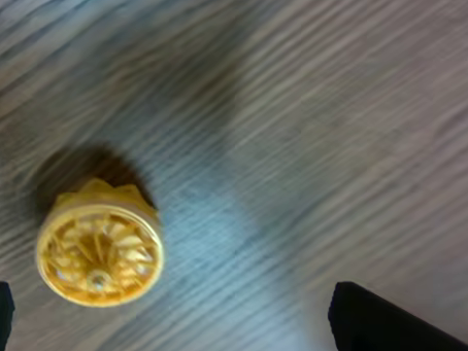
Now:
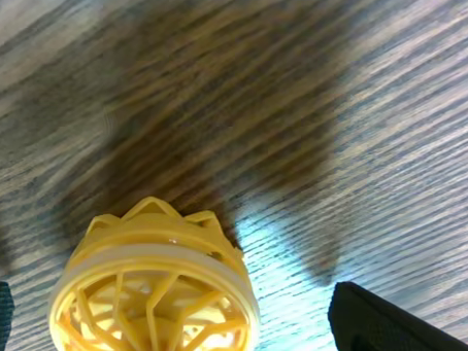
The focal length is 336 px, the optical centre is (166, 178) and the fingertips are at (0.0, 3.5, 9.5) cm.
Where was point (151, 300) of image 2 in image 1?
[96, 232]
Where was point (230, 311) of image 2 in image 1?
[143, 235]
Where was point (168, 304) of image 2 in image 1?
[106, 234]
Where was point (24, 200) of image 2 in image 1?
[12, 188]
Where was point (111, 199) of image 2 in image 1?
[69, 182]
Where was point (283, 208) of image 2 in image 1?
[185, 173]
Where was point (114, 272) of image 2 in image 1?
[73, 217]
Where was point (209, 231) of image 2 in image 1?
[132, 194]
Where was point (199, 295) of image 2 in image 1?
[125, 227]
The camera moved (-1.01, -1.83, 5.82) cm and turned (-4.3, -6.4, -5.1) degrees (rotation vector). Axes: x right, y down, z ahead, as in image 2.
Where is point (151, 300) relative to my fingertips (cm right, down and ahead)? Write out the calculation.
Match in image 1: (96, 232)
Lens distortion: small
With the camera's turn undone = (96, 232) rotated by (4.3, 6.4, 5.1) degrees = (132, 201)
Disparity in y = 201 − 300 = -99 px
Pixels from centre = 201 − 178 = 23 px
Depth = (focal length × move down − pixels from centre × move ahead) ÷ disparity = (336 × (-1.83) − 23 × 5.82) ÷ (-99) = (-614.88 − 133.86) ÷ (-99) = -748.74 ÷ (-99) = 7.6 cm
Right of the camera = (x − centre x) × depth ÷ focal length = (151 − 166) × 7.6 ÷ 336 = -0.3 cm
Down from the camera = (y − centre y) × depth ÷ focal length = (300 − 178) × 7.6 ÷ 336 = 2.8 cm
Offset = (right, down, depth) − fingertips = (-0.3, 2.8, 7.6) − (0.0, 3.5, 9.5) = (-0.3, -0.7, -1.9) cm
Would closing now pinch that exact spot? maybe
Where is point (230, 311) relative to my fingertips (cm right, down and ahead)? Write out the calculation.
Match in image 1: (143, 235)
Lens distortion: small
With the camera's turn undone = (143, 235) rotated by (4.3, 6.4, 5.1) degrees = (177, 209)
Disparity in y = 209 − 311 = -102 px
Pixels from centre = 209 − 178 = 31 px
Depth = (focal length × move down − pixels from centre × move ahead) ÷ disparity = (336 × (-1.83) − 31 × 5.82) ÷ (-102) = (-614.88 − 180.42) ÷ (-102) = -795.3 ÷ (-102) = 7.8 cm
Right of the camera = (x − centre x) × depth ÷ focal length = (230 − 166) × 7.8 ÷ 336 = 1.5 cm
Down from the camera = (y − centre y) × depth ÷ focal length = (311 − 178) × 7.8 ÷ 336 = 3.1 cm
Offset = (right, down, depth) − fingertips = (1.5, 3.1, 7.8) − (0.0, 3.5, 9.5) = (1.5, -0.4, -1.7) cm
Would closing now pinch that exact spot? maybe
